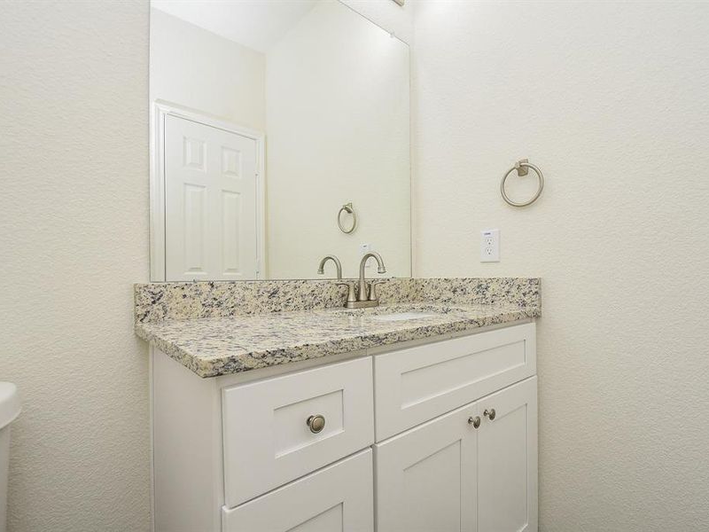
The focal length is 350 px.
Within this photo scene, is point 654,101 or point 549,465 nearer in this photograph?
point 654,101

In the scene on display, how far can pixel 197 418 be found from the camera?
0.60 meters

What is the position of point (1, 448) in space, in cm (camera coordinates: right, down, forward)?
(-62, 32, 61)

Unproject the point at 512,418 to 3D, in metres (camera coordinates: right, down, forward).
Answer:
(0.47, 0.46, 1.05)

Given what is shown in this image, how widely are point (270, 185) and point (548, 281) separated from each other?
0.97m

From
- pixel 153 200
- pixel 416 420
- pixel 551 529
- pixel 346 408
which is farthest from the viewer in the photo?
pixel 551 529

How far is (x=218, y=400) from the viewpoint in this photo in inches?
20.5

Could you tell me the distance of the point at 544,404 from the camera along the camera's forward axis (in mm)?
1170

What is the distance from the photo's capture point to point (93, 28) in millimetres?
831

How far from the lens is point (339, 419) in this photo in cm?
64

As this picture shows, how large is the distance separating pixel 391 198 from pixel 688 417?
1.16 meters

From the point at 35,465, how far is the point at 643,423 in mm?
1525

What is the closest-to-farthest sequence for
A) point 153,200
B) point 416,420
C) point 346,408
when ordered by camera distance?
point 346,408 → point 416,420 → point 153,200

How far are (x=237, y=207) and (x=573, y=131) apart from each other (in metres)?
1.08

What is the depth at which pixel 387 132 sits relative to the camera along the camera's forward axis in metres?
1.53

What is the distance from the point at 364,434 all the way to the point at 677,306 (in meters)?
0.90

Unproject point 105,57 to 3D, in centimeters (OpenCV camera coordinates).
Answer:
(-60, -50, 85)

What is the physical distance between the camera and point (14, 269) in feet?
2.42

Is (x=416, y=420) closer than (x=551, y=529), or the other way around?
(x=416, y=420)

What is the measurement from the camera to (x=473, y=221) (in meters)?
1.35

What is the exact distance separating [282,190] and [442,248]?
69 cm

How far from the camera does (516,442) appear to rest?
3.49ft

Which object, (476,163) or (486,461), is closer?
(486,461)
